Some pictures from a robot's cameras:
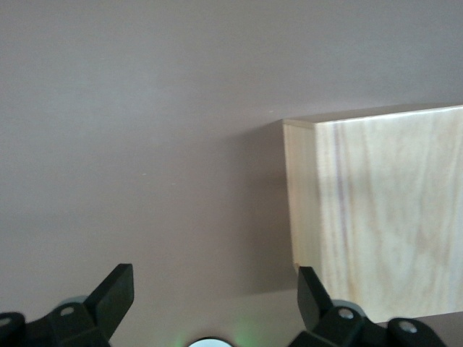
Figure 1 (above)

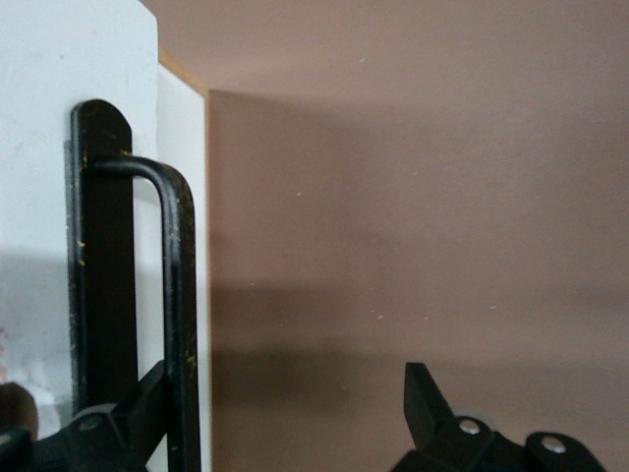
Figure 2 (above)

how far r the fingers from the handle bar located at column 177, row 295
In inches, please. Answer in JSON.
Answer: {"result_in": 2.7}
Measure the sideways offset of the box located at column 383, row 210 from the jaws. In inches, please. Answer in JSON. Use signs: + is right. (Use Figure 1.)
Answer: {"right_in": 9.3}
